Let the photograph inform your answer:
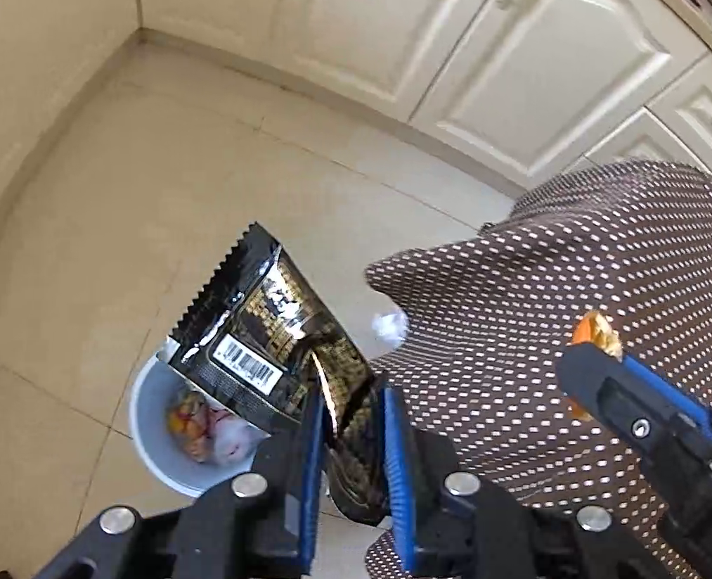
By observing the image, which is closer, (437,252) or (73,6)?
(437,252)

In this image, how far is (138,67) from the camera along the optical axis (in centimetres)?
96.7

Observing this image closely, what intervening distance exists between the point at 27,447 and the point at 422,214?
1.068 metres

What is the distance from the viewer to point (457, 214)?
3.641 ft

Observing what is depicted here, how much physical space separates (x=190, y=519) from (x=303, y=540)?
21mm

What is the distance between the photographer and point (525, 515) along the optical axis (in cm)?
6.9

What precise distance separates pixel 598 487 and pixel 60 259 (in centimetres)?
99.2

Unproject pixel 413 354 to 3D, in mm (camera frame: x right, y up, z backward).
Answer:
(64, -72, -475)

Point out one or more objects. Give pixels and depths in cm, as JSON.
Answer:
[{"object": "round pale-blue plastic bin", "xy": [150, 440], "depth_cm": 57.8}, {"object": "crinkled black-and-gold foil snack wrapper", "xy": [269, 355], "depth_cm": 11.7}]

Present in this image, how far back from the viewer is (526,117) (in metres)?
0.888

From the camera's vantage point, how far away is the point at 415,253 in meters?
0.443

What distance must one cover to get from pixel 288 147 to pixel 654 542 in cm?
104.4

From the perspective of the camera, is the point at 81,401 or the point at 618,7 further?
the point at 81,401

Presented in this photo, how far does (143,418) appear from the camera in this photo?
1.859 ft

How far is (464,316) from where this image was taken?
0.442 m

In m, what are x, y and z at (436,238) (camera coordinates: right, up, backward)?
(0.202, 0.127, -1.066)

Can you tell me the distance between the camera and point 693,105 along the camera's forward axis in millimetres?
637
